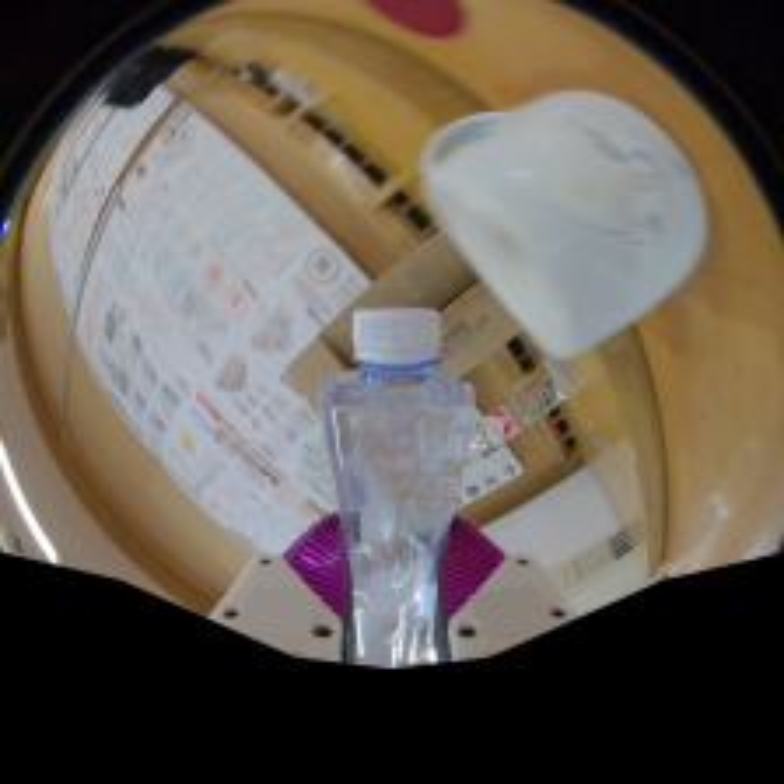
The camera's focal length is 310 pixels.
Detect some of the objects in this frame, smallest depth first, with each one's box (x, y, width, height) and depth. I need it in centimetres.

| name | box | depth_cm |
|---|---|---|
| printed paper sheet | [77, 105, 291, 448] | 68.7 |
| brown cardboard box | [458, 346, 123, 179] | 85.2 |

